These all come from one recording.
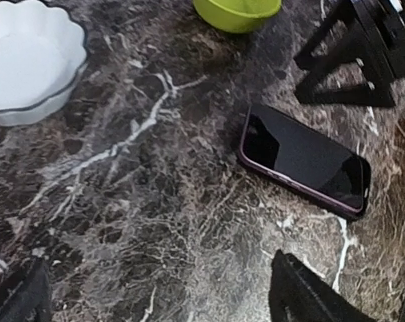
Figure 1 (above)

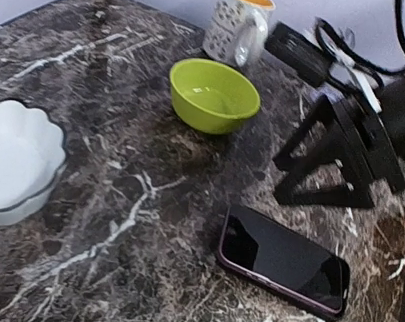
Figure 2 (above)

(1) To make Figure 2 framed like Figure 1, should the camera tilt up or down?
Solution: down
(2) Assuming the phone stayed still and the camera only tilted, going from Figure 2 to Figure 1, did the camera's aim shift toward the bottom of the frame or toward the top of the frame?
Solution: toward the bottom of the frame
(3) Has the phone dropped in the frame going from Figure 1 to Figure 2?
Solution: yes
